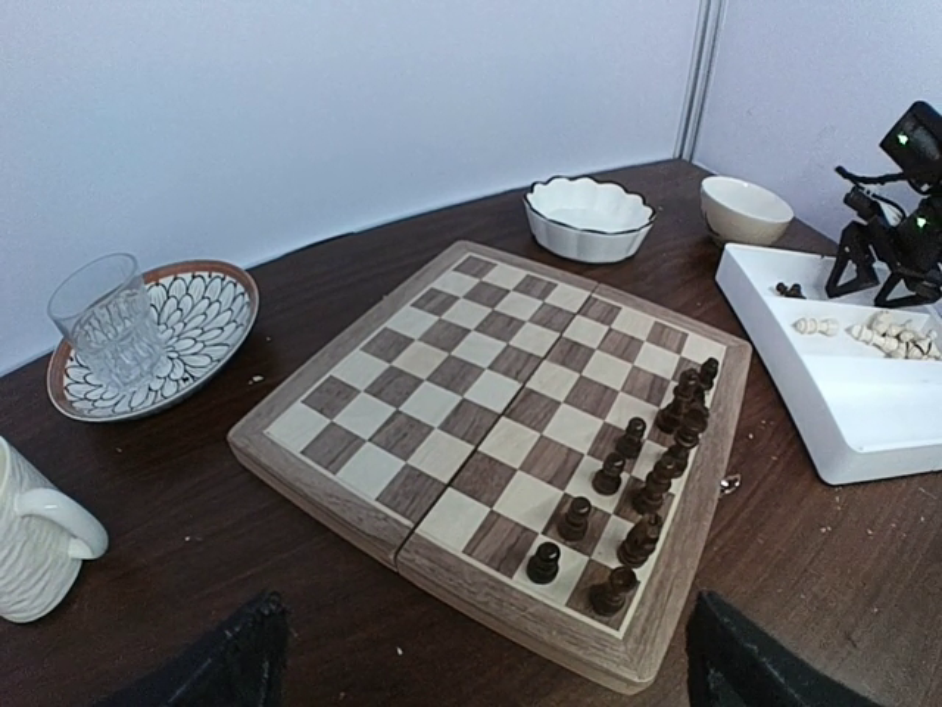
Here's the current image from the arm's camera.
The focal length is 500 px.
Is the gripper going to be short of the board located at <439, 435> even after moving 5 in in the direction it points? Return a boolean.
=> True
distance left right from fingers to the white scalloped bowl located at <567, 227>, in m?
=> Right: 0.074 m.
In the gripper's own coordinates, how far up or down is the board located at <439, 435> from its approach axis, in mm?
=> Down: 73 mm.
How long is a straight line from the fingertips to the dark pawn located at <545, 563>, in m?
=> 0.135 m.
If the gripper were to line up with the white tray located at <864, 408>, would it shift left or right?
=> Right.
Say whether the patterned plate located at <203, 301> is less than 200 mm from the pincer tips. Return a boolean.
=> False
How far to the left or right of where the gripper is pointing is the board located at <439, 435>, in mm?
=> Left: 31 mm.
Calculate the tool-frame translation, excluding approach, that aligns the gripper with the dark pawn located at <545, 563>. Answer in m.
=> Right: 0.026 m, down: 0.087 m.
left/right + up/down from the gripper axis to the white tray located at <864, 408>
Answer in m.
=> Right: 0.330 m, down: 0.088 m.
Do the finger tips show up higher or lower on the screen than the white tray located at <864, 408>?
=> Lower.
